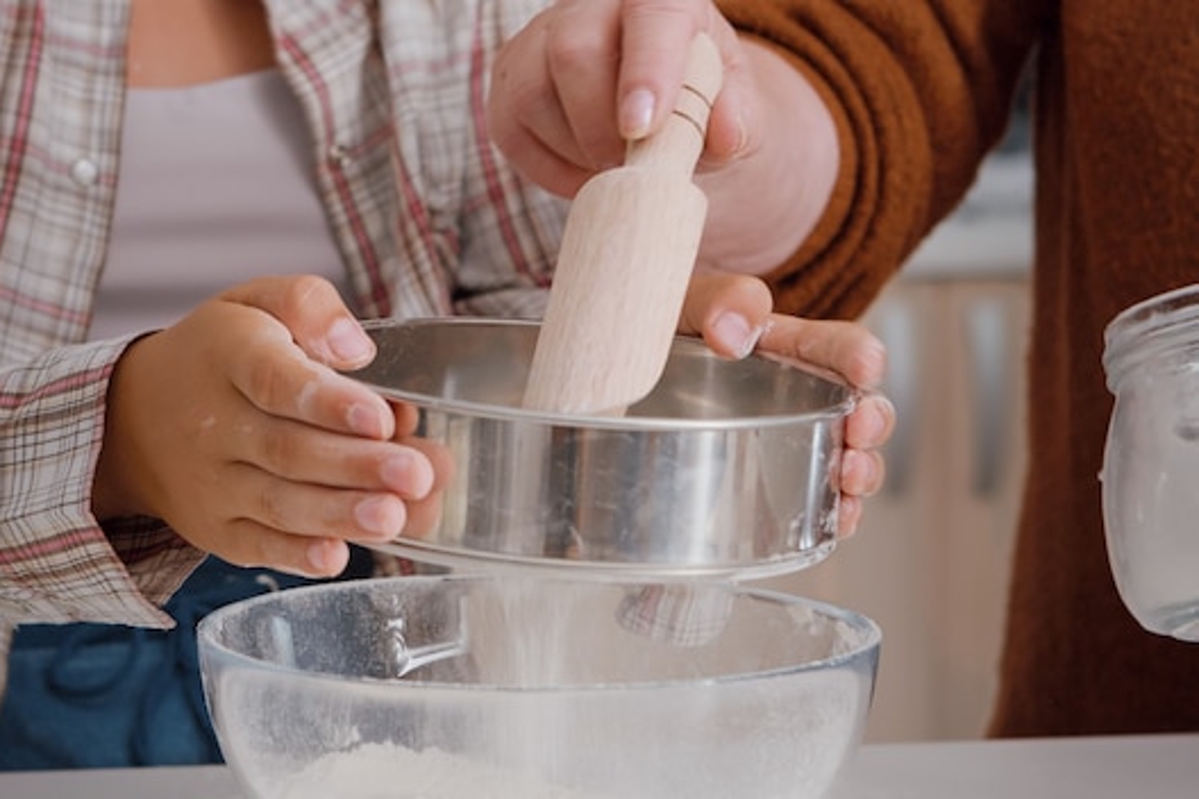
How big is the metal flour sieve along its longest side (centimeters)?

18.0 cm

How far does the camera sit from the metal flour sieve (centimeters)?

108.0 cm

